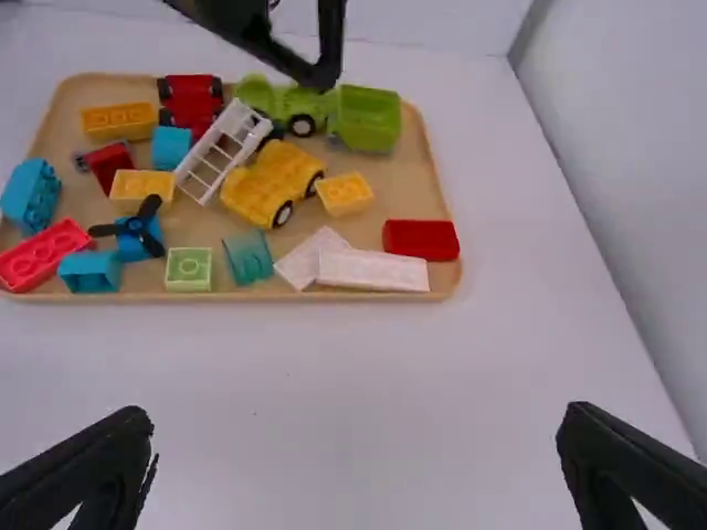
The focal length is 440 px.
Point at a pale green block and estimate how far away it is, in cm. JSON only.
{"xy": [188, 275], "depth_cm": 32.8}
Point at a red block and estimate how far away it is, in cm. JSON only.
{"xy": [428, 240], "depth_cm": 38.8}
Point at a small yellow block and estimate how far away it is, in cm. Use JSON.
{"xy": [345, 193], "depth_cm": 40.3}
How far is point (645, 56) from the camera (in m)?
0.431
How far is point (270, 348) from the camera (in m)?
0.332
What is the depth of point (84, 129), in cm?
38.8
